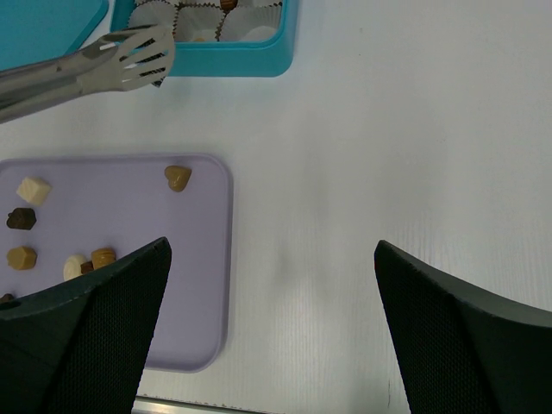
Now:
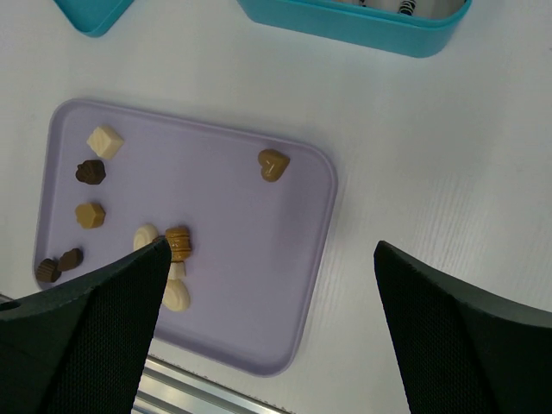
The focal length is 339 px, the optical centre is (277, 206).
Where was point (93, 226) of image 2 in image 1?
[25, 267]
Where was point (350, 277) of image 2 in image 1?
[257, 256]
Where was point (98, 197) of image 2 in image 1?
[30, 240]
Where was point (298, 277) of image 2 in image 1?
[214, 267]
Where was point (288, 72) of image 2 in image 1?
[180, 105]
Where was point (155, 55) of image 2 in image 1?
[74, 113]
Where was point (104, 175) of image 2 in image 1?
[35, 220]
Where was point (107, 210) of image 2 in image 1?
[38, 250]
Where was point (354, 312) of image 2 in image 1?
[267, 287]
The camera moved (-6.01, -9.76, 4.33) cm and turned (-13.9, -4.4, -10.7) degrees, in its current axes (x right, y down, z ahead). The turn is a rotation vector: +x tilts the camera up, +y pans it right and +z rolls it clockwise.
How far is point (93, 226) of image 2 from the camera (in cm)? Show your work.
Match in image 1: (25, 267)
Lens distortion: small
Without the rotation = (25, 267) rotated by (13.9, 4.4, 10.7) degrees = (64, 140)
Disparity in y = 140 − 226 = -86 px
Pixels from centre = 140 − 206 = -66 px
Depth = (focal length × move down − pixels from centre × move ahead) ÷ disparity = (339 × (-9.76) − (-66) × 4.33) ÷ (-86) = (-3308.64 − (-285.78)) ÷ (-86) = -3022.86 ÷ (-86) = 35.1 cm
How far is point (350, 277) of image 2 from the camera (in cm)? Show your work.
Match in image 1: (257, 256)
Lens distortion: small
Without the rotation = (257, 256) rotated by (13.9, 4.4, 10.7) degrees = (282, 172)
Disparity in y = 172 − 277 = -105 px
Pixels from centre = 172 − 206 = -34 px
Depth = (focal length × move down − pixels from centre × move ahead) ÷ disparity = (339 × (-9.76) − (-34) × 4.33) ÷ (-105) = (-3308.64 − (-147.22)) ÷ (-105) = -3161.42 ÷ (-105) = 30.1 cm
